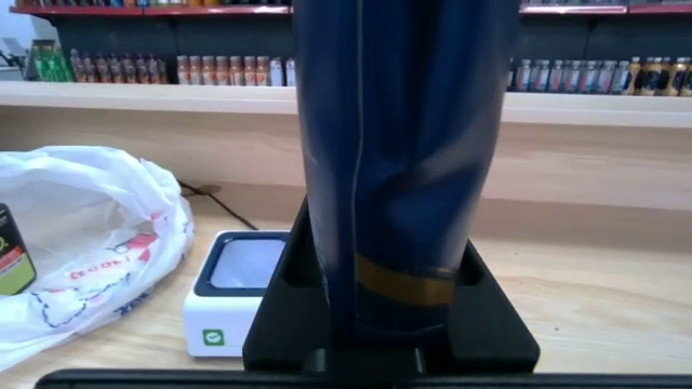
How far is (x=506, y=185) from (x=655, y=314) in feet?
0.86

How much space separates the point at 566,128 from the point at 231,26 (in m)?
2.02

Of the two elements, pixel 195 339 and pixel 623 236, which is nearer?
pixel 195 339

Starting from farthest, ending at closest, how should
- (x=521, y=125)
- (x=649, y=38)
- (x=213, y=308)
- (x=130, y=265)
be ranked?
1. (x=649, y=38)
2. (x=521, y=125)
3. (x=130, y=265)
4. (x=213, y=308)

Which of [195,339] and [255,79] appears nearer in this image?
[195,339]

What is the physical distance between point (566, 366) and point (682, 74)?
2057mm

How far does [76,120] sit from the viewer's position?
655 mm

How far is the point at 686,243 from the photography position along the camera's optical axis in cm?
46.6

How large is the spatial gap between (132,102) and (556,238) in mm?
645

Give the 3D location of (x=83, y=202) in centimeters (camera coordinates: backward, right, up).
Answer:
(-49.1, -36.2, -1.0)

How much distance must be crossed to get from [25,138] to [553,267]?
942 mm

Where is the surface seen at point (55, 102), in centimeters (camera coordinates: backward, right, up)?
(-55.7, -45.6, 14.9)

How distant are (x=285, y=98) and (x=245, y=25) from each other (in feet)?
6.06

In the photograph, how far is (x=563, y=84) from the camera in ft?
5.78

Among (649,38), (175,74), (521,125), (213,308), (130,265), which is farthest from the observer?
(175,74)

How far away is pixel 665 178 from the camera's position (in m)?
0.53

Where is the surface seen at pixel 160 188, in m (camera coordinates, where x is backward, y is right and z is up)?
(-0.472, -0.244, 0.009)

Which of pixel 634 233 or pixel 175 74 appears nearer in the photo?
pixel 634 233

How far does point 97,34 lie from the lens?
6.700 ft

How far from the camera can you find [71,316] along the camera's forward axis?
0.32 metres

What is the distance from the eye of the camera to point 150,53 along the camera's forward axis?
2089 mm

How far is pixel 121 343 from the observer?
1.068 feet

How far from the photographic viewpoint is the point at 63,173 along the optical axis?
45.2 cm
